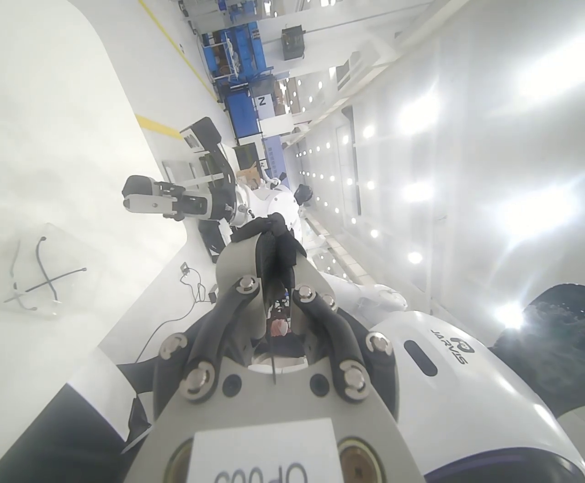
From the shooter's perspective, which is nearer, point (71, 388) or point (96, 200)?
point (96, 200)

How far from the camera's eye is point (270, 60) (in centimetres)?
473.8

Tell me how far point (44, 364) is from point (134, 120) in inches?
23.10

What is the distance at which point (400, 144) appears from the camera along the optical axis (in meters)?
4.40

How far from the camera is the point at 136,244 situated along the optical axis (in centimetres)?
46.9

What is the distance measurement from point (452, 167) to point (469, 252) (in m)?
1.49

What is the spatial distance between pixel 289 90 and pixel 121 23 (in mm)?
5400

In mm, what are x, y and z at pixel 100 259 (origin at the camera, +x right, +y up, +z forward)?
(-329, -35, 372)

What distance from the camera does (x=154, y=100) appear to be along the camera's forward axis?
2.12 metres

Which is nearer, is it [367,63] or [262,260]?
[262,260]

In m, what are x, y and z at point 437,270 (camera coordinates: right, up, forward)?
(3.149, -0.615, 4.122)

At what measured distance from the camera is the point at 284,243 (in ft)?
0.43

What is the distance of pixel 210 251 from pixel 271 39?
498.1 cm

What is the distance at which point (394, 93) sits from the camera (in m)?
4.32

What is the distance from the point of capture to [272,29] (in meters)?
4.33

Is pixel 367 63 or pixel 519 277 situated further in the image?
pixel 367 63

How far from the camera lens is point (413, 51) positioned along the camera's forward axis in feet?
12.50

